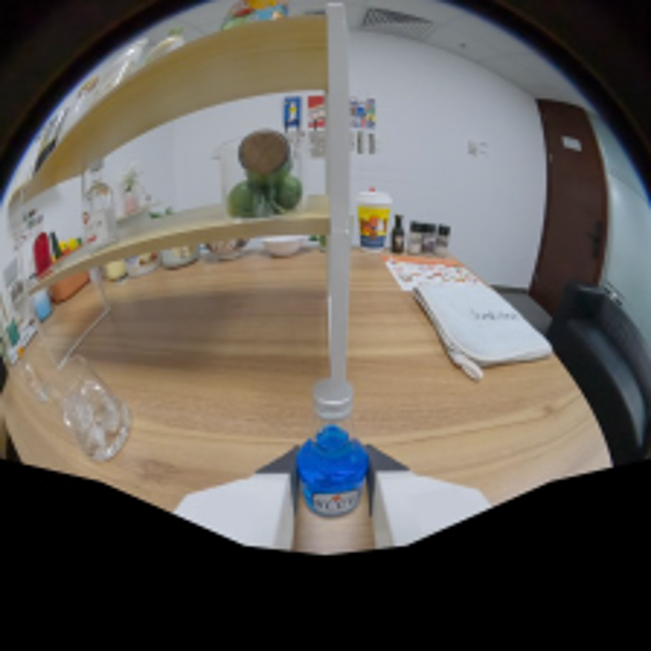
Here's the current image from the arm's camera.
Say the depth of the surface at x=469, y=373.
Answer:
I'd estimate 24.5 cm.
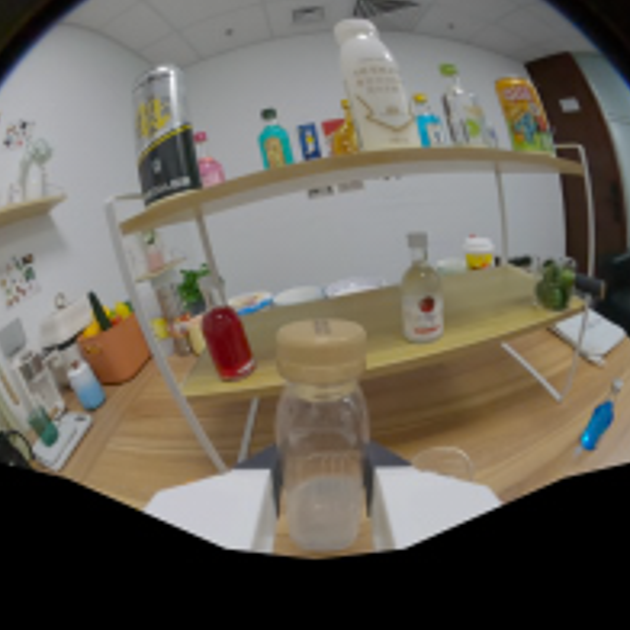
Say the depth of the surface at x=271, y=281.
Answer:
I'd estimate 212.2 cm.
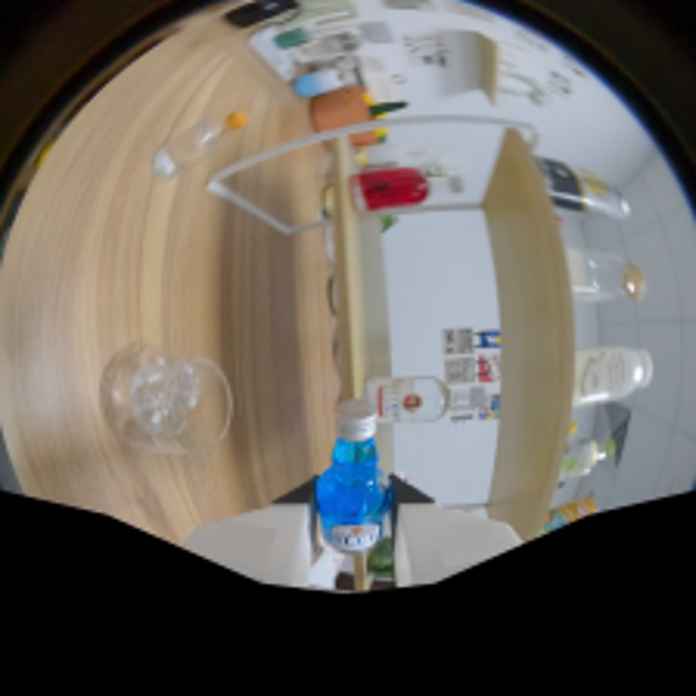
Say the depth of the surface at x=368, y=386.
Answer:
I'd estimate 21.6 cm.
